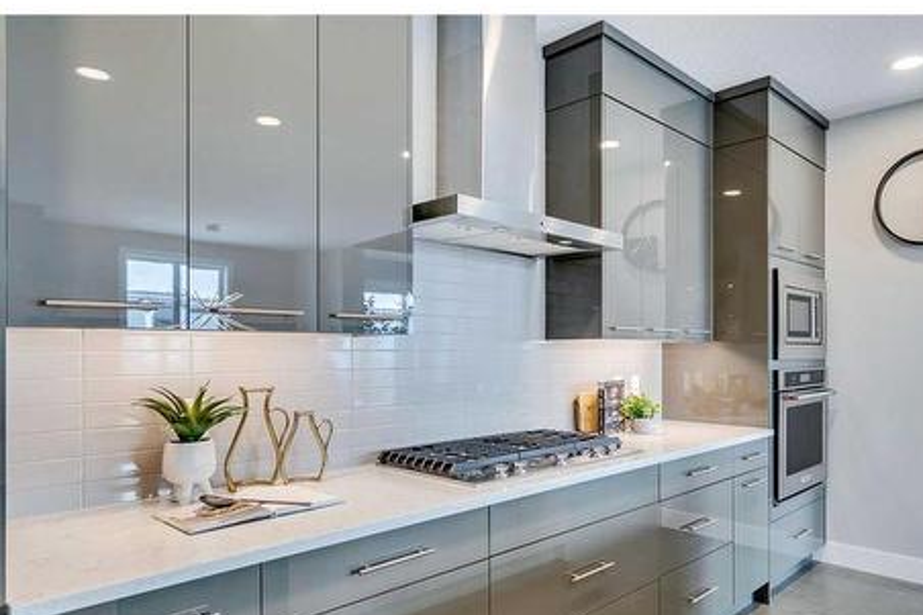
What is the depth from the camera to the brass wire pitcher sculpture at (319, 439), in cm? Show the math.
Edges: (312, 411), (299, 482)
Physical size across the view ≈ 23.2 cm
Apparent size = √((312 - 299)² + (482 - 411)²) = 72 px
Focal length ≈ 630 px
Depth = focal length · physical size / apparent size = 630 · 23.2 / 72 = 203.0 cm
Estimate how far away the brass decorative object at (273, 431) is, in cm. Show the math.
Edges: (259, 386), (235, 492)
Physical size across the view ≈ 32.9 cm
Apparent size = √((259 - 235)² + (492 - 386)²) = 109 px
Depth = focal length · physical size / apparent size = 630 · 32.9 / 109 = 190.2 cm
